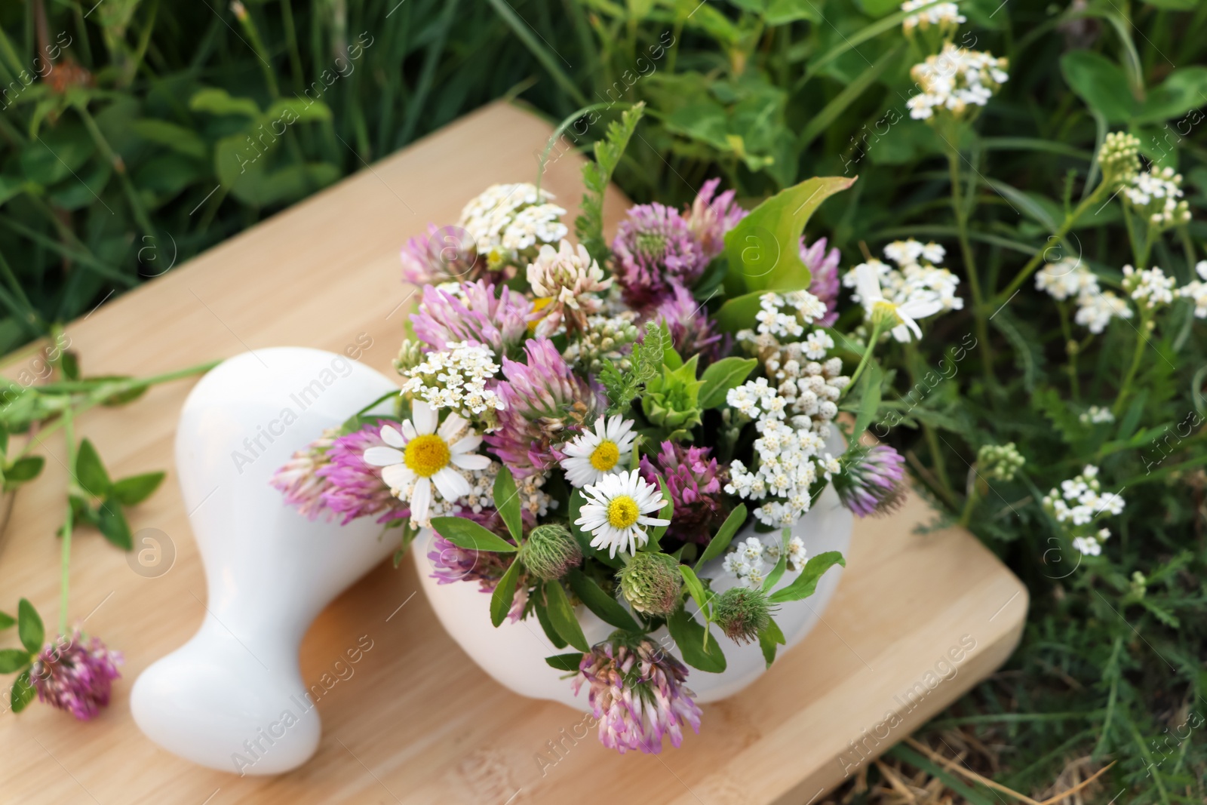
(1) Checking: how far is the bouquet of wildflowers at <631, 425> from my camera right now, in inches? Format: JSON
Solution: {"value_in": 13.5}
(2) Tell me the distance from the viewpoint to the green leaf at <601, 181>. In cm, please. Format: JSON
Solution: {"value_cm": 36.4}
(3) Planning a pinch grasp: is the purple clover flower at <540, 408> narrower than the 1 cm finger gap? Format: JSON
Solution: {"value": false}
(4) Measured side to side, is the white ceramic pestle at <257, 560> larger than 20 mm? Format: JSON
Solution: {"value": true}
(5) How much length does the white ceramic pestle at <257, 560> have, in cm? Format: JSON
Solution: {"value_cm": 11.5}
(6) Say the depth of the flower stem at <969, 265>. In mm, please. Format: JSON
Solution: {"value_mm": 475}
